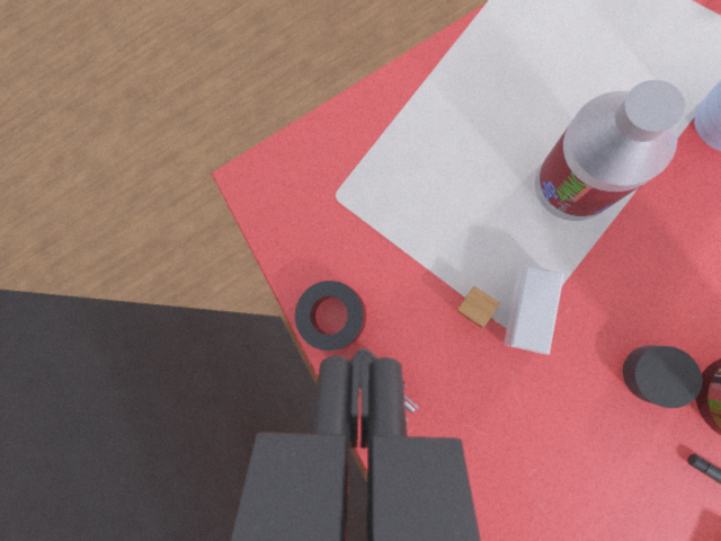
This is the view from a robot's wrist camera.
| camera range to point column 607, row 282 | 34.7 centimeters. |
| direct distance the cylinder seen at column 662, row 375–the bottle seen at column 611, row 150 | 17.3 centimeters. |
| how much farther point column 216, row 1 is than the bottle seen at column 611, row 150 | 116.7 centimeters. |
| the block seen at column 478, row 307 z-depth | 33.6 centimeters. |
| more distant: the cylinder seen at column 662, row 375 or point column 308, row 38 | Point column 308, row 38. |
| spatial distance the block seen at column 478, row 307 to point column 308, row 38 | 129.5 centimeters. |
| depth reading for point column 559, row 135 | 36.8 centimeters. |
